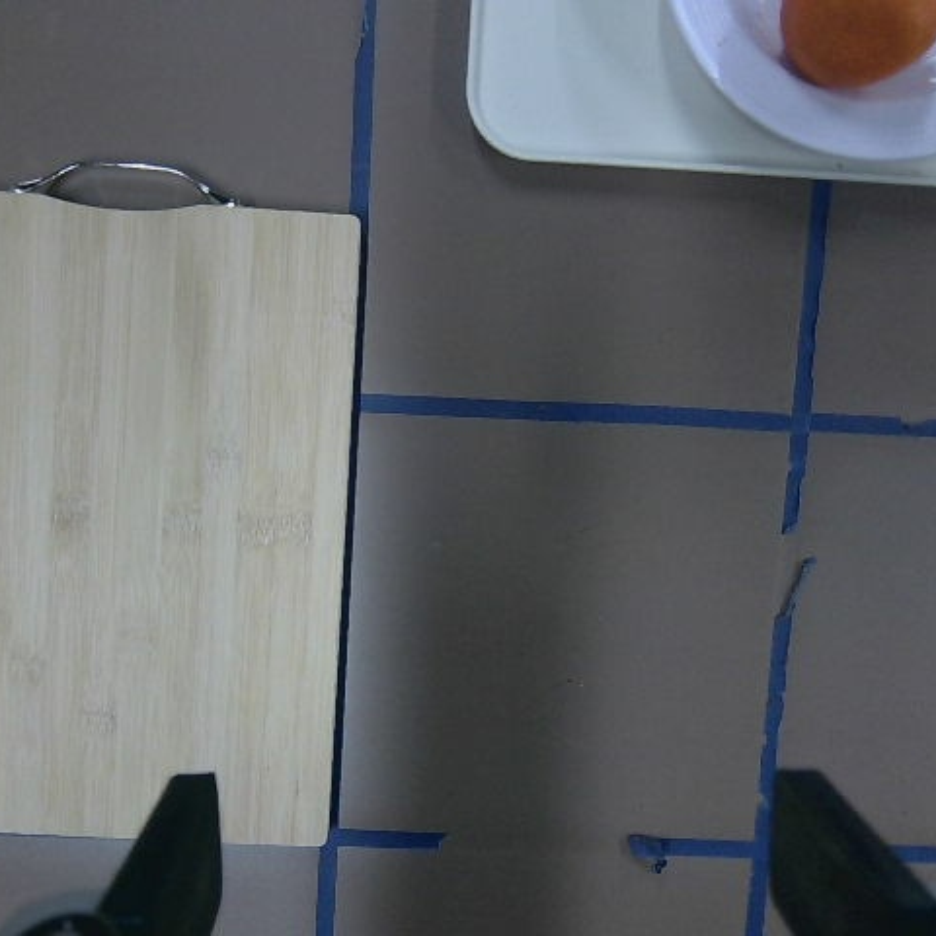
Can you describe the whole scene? A gray-brown surface is marked with a grid of blue tape that is torn in places. A light wooden board lies on the left, and a pale tray holding a white dish with a round orange item is at the upper right. Two dark gripper fingers show at the bottom edge.
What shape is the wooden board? The wooden board is rectangular.
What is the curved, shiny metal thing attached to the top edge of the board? It is a metal handle.
I'm aiming for the orange @ (860,32): left or right from here? right
From the wrist camera's point of view, how high or low is the orange @ (860,32) relative to the gripper's aim? up: 23 cm
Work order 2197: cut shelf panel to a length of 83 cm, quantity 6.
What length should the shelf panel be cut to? 83 cm
How far must I push the gripper forward so the fingertips line up with the orange @ (860,32)? 28 cm
